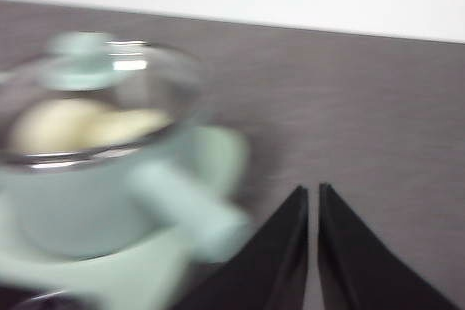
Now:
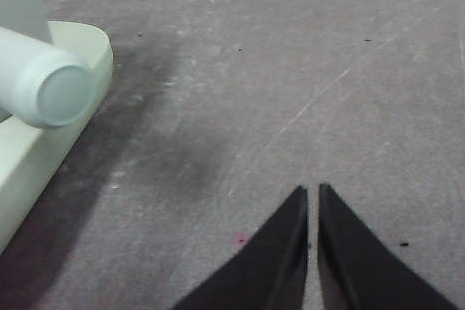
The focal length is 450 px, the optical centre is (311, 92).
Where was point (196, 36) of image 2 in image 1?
[302, 128]
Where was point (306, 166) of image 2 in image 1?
hidden
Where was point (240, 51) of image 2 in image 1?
[337, 148]
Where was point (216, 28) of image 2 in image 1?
[319, 121]
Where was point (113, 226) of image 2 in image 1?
hidden
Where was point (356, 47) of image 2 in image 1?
[438, 155]
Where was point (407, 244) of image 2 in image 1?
out of view
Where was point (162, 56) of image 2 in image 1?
[275, 146]
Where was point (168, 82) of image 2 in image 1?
[279, 174]
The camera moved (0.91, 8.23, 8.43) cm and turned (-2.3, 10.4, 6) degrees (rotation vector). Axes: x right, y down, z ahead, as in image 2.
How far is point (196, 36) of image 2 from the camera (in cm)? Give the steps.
Match in image 1: (302, 128)
Lens distortion: small
Corrected for the turn = (302, 128) rotated by (2.3, -10.4, -6) degrees = (222, 115)
Parallax in y = 115 − 36 = 79 px
Pixels from centre = 115 − 92 = 23 px
Depth = (focal length × move down − pixels from centre × move ahead) ÷ parallax = (450 × 8.23 − 23 × 8.43) ÷ 79 = (3703.5 − 193.89) ÷ 79 = 3509.61 ÷ 79 = 44.4 cm
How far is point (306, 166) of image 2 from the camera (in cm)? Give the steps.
Match in image 1: hidden, so can't triangulate
Depth by eye ≈ 29.7 cm
